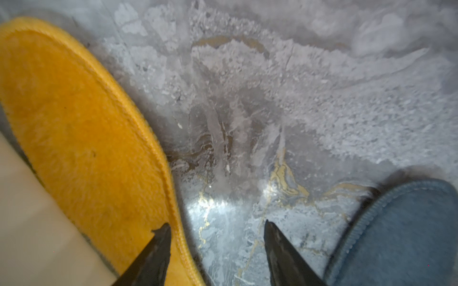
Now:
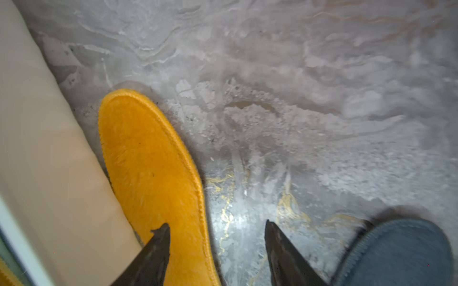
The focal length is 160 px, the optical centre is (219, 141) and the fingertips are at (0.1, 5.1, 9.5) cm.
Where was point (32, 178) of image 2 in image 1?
out of view
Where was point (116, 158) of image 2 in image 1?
[32, 134]
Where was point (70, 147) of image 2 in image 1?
out of view
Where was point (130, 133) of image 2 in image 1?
[47, 92]
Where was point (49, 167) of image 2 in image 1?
out of view
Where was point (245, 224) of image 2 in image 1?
[229, 208]
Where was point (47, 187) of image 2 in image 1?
out of view
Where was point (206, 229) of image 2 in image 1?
[179, 220]
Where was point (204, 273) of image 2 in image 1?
[181, 273]
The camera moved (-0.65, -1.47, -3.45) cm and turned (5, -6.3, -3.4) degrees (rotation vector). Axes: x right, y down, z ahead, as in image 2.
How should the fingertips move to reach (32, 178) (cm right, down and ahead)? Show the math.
In image 1: out of view, so can't triangulate
Depth ≈ 8.6 cm
Right of the camera = (x − centre x) × depth ÷ focal length = (32 − 219) × 8.6 ÷ 160 = -10.1 cm
Down from the camera = (y − centre y) × depth ÷ focal length = (178 − 141) × 8.6 ÷ 160 = 2.0 cm
From the fingertips = (right, down, depth) − fingertips = (-10.1, 2.0, 8.6) − (0.1, 5.1, 9.5) = (-10.2, -3.1, -0.9) cm
Between the fingers? no
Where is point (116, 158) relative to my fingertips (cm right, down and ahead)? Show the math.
In image 1: (32, 134)
Lens distortion: small
Without the rotation = (32, 134) rotated by (-5, 6.3, 3.4) degrees = (70, 139)
Shift in x = 70 − 116 = -46 px
Pixels from centre = 70 − 219 = -149 px
Depth = (focal length × move right − pixels from centre × move ahead) ÷ shift = (160 × (-0.65) − (-149) × (-3.45)) ÷ (-46) = (-104 − 514.05) ÷ (-46) = -618.05 ÷ (-46) = 13.4 cm
Right of the camera = (x − centre x) × depth ÷ focal length = (116 − 219) × 13.4 ÷ 160 = -8.6 cm
Down from the camera = (y − centre y) × depth ÷ focal length = (158 − 141) × 13.4 ÷ 160 = 1.4 cm
From the fingertips = (right, down, depth) − fingertips = (-8.6, 1.4, 13.4) − (0.1, 5.1, 9.5) = (-8.7, -3.7, 3.9) cm
Between the fingers? no
